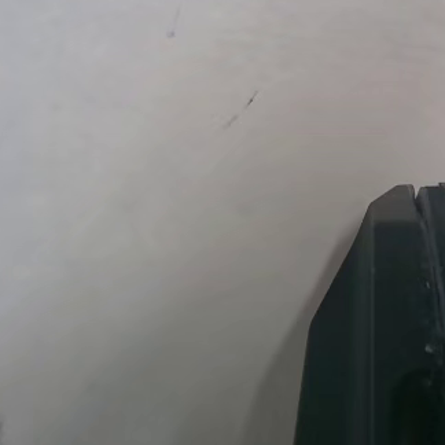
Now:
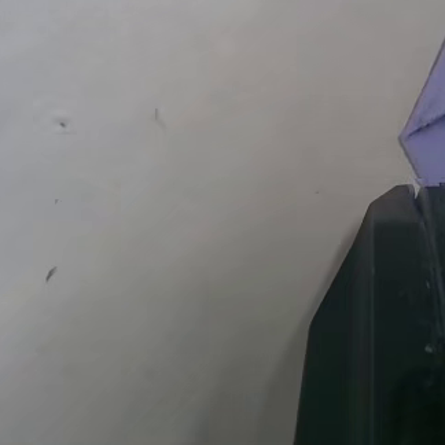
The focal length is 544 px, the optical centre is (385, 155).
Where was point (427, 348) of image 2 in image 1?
on the gripper
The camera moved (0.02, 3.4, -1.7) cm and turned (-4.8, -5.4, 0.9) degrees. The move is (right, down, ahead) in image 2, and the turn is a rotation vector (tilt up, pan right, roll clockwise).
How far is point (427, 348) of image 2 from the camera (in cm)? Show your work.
Same point in image 1: it moves with the camera, so can't triangulate
Depth by eye ≈ 5.8 cm
